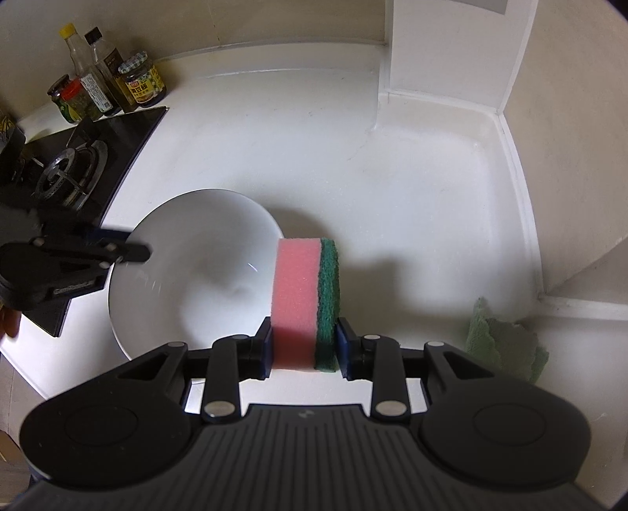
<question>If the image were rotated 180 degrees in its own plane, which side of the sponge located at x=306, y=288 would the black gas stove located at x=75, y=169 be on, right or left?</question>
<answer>Right</answer>
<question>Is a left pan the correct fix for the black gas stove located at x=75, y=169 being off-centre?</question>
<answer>Yes</answer>
